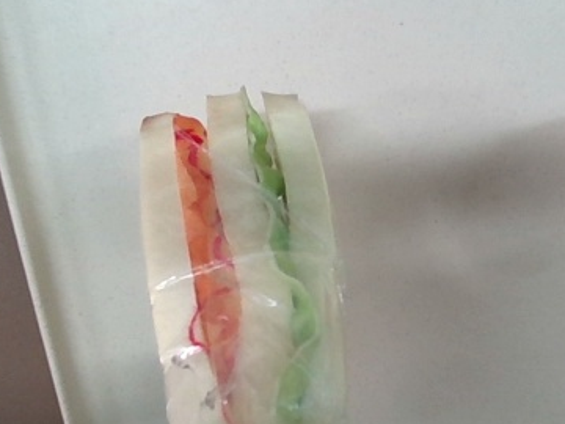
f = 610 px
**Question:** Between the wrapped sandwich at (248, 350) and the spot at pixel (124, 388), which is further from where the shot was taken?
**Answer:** the spot at pixel (124, 388)

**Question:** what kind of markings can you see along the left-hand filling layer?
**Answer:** it has thin, squiggly pinkish-red lines on it.

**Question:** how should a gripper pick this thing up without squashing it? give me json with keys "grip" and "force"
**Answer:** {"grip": "close on the two flat outer faces so the layers stay together", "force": "gentle"}

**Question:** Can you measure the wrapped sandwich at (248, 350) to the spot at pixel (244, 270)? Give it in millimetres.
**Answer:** approx. 17 millimetres

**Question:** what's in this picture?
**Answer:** a sandwich with pale bread and orange and green fillings, wrapped in clear plastic and sitting on a plain whitish surface.

